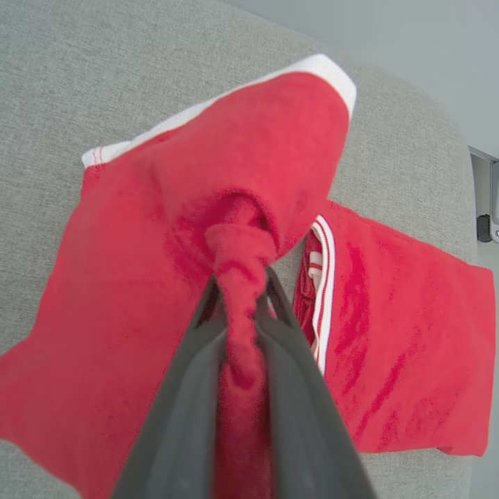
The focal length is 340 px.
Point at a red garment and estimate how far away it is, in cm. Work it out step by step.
Location: (392, 303)
Edges: (391, 450), (396, 231)
Span in the image = √((396 − 391)² + (450 − 231)²) = 219 px
Real span ≈ 16.8 cm
Distance from the camera = focal length × real span / span in the image = 340 × 16.8 / 219 = 26.1 cm
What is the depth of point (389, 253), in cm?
26.9
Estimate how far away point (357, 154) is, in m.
0.305
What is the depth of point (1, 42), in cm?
21.9
